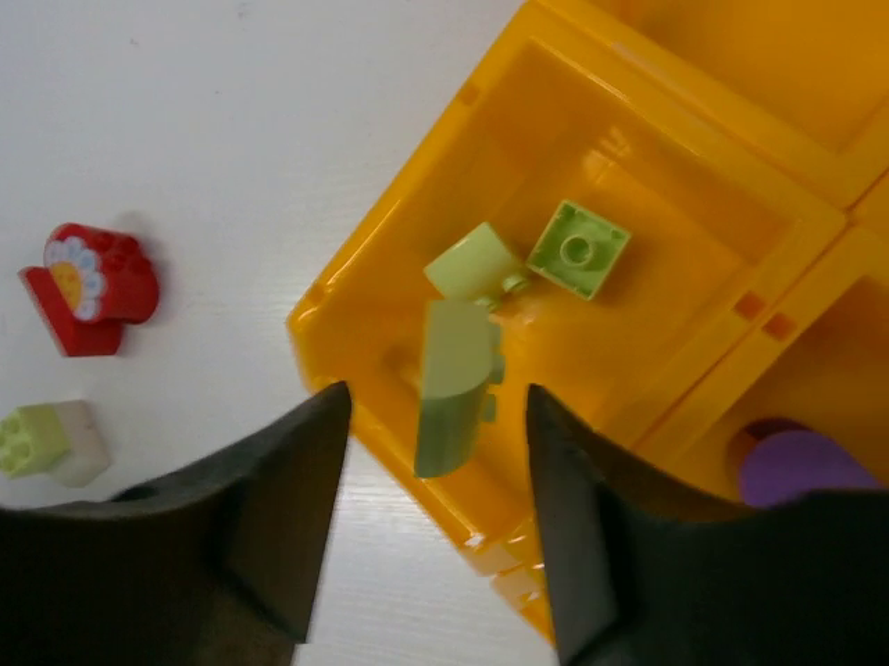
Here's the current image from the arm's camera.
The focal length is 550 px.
Operator: Across the image, toward the purple lego at [785, 465], which way does the pale green lego at [459, 366] need to go? Left or right?
Robot: right
Operator: Would the orange-yellow tray at [349, 354] be too far away for the gripper fingertips to reach if they can move at most 20 cm in a straight line?
Robot: No
Operator: To end up at the pale green lego at [459, 366], should the whitish-green brick at [49, 441] be nudged left or right?
Robot: right
Operator: The whitish-green brick at [49, 441] is the goal; which way does the pale green lego at [459, 366] move relative to the camera: farther or closer?
Robot: farther
Operator: On the screen, to get to the orange-yellow tray at [349, 354], which vertical direction does the purple lego at [785, 465] need to take?
Robot: up
